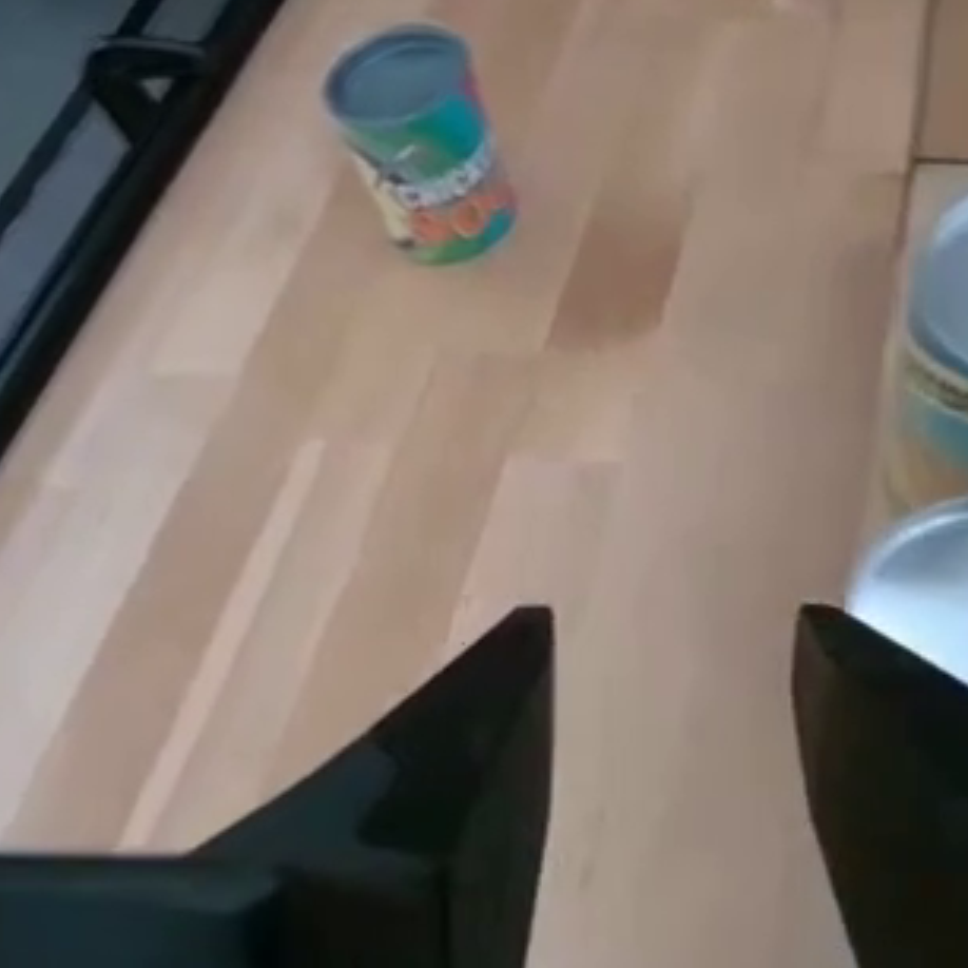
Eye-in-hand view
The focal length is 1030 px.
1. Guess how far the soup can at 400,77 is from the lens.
44.2 cm
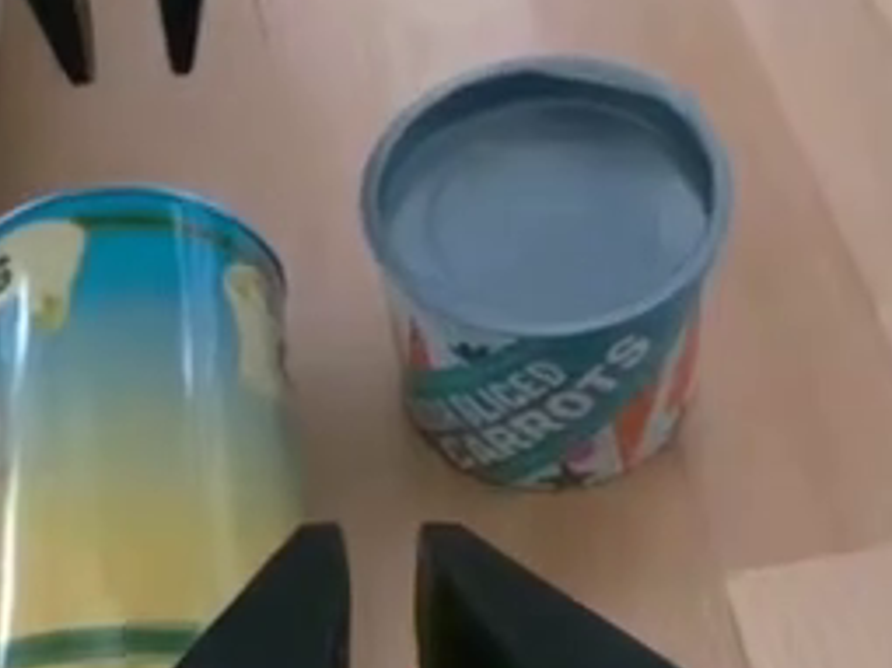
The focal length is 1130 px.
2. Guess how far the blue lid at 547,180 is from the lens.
21.1 cm
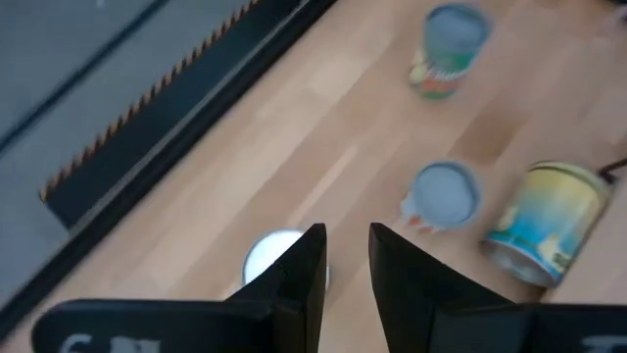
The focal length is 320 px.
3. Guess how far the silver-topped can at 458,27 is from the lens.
32.0 cm
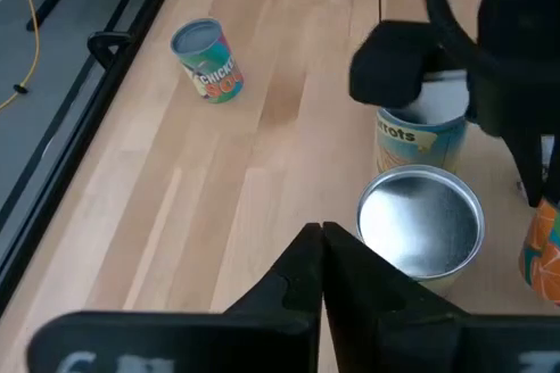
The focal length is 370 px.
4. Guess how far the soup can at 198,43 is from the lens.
44.5 cm
